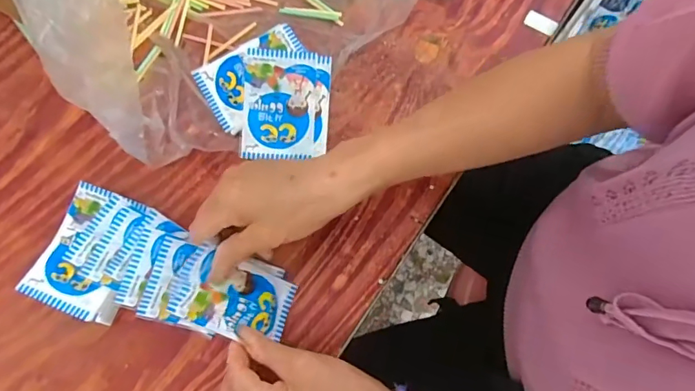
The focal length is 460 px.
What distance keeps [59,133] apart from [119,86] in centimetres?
19.4

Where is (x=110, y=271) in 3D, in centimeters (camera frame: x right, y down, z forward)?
(-19.3, 6.2, 37.2)

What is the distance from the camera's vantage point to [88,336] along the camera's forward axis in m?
0.402

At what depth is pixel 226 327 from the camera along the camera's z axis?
351mm

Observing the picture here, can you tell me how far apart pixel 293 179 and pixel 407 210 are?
0.136 m

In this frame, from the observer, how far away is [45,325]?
406mm

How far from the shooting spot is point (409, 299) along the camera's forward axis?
39.95 inches

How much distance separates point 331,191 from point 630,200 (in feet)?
0.604

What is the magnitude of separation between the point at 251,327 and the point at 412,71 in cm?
28.2

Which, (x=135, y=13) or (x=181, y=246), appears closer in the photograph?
(x=181, y=246)

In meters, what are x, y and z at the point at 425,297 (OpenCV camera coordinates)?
(0.173, 0.228, 1.018)

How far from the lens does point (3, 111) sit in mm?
448

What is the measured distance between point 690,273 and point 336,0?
15.45 inches

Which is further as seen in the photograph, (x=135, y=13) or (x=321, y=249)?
(x=135, y=13)

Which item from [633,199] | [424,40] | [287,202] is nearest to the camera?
[633,199]

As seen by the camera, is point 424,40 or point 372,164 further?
point 424,40

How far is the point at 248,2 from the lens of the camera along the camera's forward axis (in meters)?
0.470

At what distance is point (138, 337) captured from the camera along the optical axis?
1.310 feet

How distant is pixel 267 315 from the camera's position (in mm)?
378

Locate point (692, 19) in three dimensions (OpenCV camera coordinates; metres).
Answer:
(0.191, -0.098, 0.253)

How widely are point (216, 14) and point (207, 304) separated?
0.297 metres

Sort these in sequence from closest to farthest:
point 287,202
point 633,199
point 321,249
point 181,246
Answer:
point 633,199 → point 287,202 → point 181,246 → point 321,249

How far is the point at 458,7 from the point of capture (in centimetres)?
46.8
